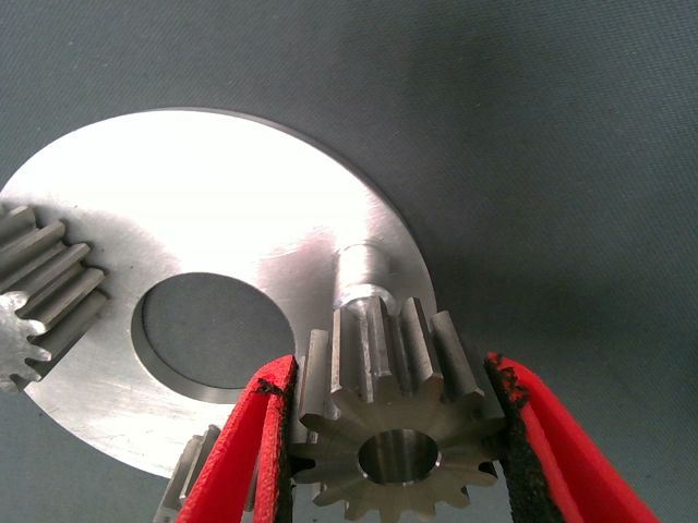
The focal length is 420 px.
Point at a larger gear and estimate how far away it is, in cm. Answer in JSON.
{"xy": [400, 414], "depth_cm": 7.4}
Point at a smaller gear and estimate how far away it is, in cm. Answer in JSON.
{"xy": [51, 300], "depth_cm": 10.2}
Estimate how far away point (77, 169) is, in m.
0.108
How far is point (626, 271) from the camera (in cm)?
13.2
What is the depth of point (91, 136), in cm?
10.4
